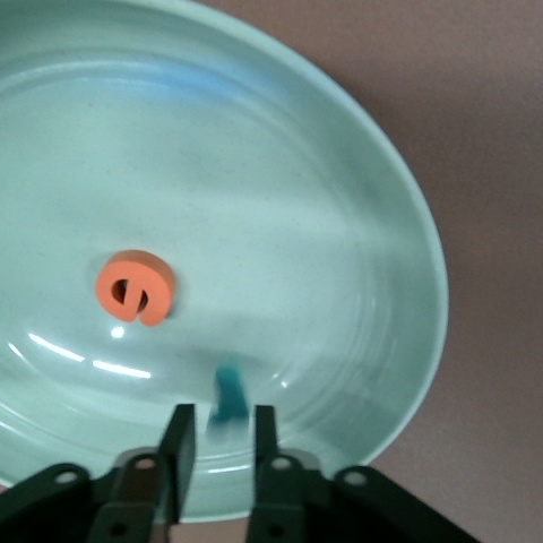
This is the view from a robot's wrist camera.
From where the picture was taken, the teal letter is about 18 centimetres away.
